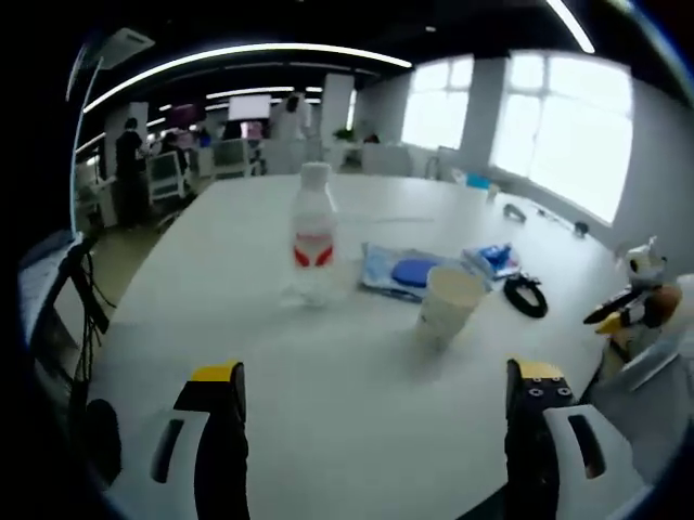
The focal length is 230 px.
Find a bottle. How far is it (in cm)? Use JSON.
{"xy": [315, 216], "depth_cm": 23.1}
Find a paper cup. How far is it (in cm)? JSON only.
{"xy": [457, 291], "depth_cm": 23.3}
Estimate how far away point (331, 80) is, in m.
4.074
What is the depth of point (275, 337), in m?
0.243
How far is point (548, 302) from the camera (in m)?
0.366
